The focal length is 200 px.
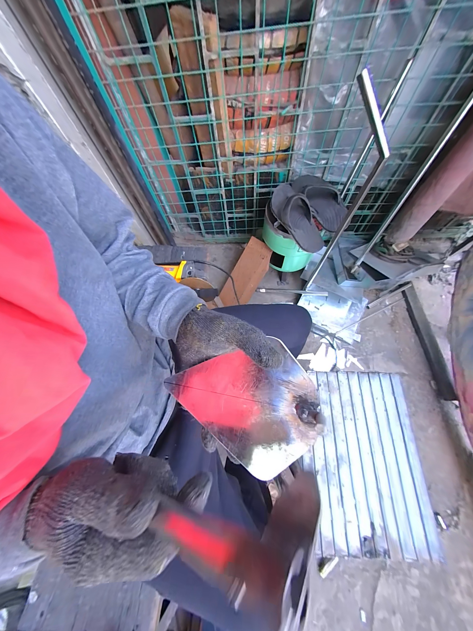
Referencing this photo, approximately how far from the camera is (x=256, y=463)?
18.3 centimetres

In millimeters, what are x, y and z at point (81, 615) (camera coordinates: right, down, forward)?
(-287, 557, 379)

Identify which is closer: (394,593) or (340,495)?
(340,495)

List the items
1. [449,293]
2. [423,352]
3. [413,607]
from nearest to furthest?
1. [413,607]
2. [423,352]
3. [449,293]

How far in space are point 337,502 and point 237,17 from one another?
1.129 m

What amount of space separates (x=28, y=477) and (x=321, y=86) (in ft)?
3.370

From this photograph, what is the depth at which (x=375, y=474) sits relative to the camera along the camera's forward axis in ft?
1.432

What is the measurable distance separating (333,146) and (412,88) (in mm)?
221

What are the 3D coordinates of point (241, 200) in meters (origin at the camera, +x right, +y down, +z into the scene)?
(0.023, -0.528, 0.937)

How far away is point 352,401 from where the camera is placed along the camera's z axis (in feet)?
1.625

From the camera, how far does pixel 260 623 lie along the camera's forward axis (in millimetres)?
298

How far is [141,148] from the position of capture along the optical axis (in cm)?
73.9

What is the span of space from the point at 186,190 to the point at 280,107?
0.442 m

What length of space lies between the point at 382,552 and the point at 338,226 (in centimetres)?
78.5

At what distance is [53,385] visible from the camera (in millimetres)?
154

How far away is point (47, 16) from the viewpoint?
1.309ft

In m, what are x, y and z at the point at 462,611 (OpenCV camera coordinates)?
(0.686, 0.895, 0.619)

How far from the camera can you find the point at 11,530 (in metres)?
0.166

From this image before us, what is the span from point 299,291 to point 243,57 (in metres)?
0.776

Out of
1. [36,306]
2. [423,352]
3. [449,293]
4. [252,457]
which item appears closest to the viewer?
[36,306]

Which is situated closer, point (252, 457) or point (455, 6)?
point (252, 457)

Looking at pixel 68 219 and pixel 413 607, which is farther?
pixel 413 607

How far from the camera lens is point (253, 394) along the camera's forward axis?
199 mm
